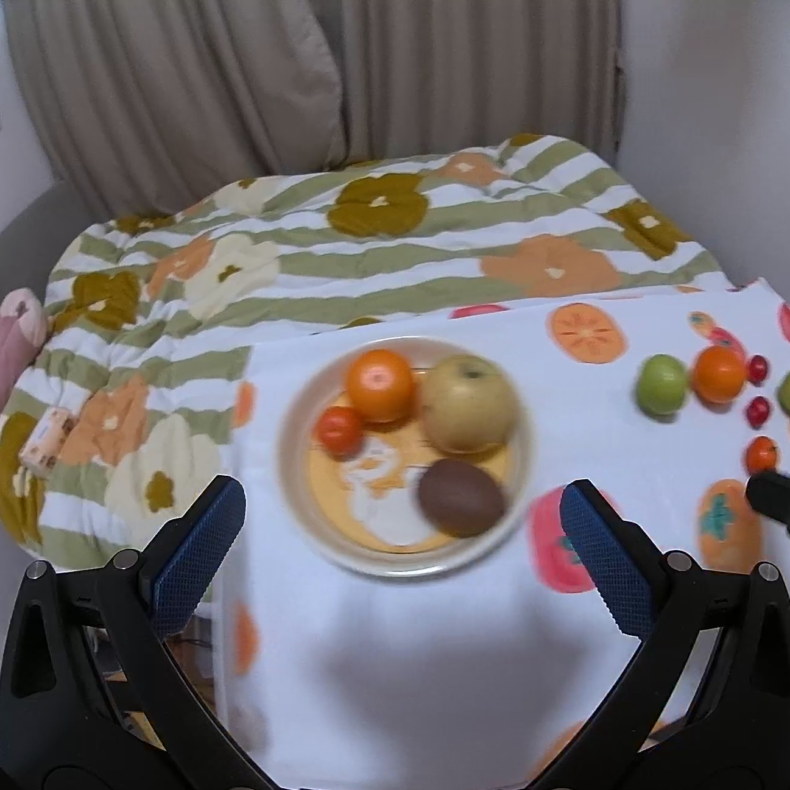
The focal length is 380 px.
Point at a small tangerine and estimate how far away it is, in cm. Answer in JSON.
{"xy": [340, 430], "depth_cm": 27.0}
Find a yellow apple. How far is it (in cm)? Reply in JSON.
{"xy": [471, 403], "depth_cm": 24.2}
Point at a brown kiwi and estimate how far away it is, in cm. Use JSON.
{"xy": [462, 497], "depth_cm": 22.1}
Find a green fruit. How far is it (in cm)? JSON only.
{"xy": [661, 384], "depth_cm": 25.6}
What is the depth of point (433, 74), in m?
0.938
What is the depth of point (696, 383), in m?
0.279
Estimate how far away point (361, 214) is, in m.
0.856
